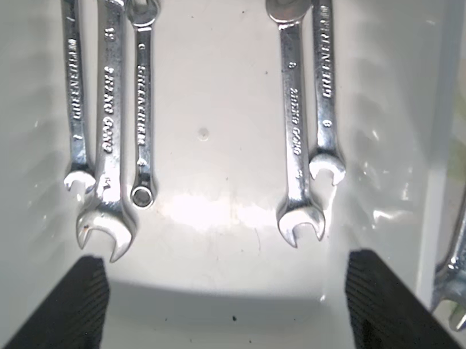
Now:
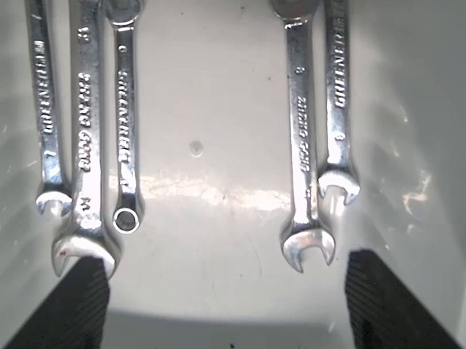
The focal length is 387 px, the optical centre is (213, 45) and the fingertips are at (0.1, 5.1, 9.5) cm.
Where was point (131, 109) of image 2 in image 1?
[148, 99]
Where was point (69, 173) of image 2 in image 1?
[93, 155]
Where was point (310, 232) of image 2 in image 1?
[303, 210]
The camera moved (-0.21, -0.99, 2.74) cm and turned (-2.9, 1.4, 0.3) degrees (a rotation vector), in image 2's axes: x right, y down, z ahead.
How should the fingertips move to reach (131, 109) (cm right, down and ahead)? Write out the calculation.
Match in image 1: (148, 99)
Lens distortion: small
With the camera's turn undone = (148, 99) rotated by (2.9, -1.4, -0.3) degrees = (139, 80)
Shift in y = 80 - 109 = -29 px
Pixels from centre = 80 - 45 = 35 px
Depth = (focal length * move down - pixels from centre * move ahead) / shift = (387 * (-0.99) - 35 * 2.74) / (-29) = (-383.13 - 95.9) / (-29) = -479.03 / (-29) = 16.5 cm
Right of the camera = (x - centre x) * depth / focal length = (131 - 213) * 16.5 / 387 = -3.5 cm
Down from the camera = (y - centre y) * depth / focal length = (109 - 45) * 16.5 / 387 = 2.7 cm
From the fingertips = (right, down, depth) - fingertips = (-3.5, 2.7, 16.5) - (0.1, 5.1, 9.5) = (-3.6, -2.4, 7.0) cm
Would closing now pinch that exact spot? no
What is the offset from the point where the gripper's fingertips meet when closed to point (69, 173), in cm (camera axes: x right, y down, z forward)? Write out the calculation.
Match in image 1: (93, 155)
Lens distortion: small
With the camera's turn undone = (93, 155) rotated by (2.9, -1.4, -0.3) degrees = (85, 136)
Shift in y = 136 - 173 = -37 px
Pixels from centre = 136 - 45 = 91 px
Depth = (focal length * move down - pixels from centre * move ahead) / shift = (387 * (-0.99) - 91 * 2.74) / (-37) = (-383.13 - 249.34) / (-37) = -632.47 / (-37) = 17.1 cm
Right of the camera ≈ -6.4 cm
Down from the camera ≈ 5.3 cm
From the fingertips = (right, down, depth) - fingertips = (-6.4, 5.3, 17.1) - (0.1, 5.1, 9.5) = (-6.5, 0.2, 7.6) cm
Would closing now pinch that exact spot? no
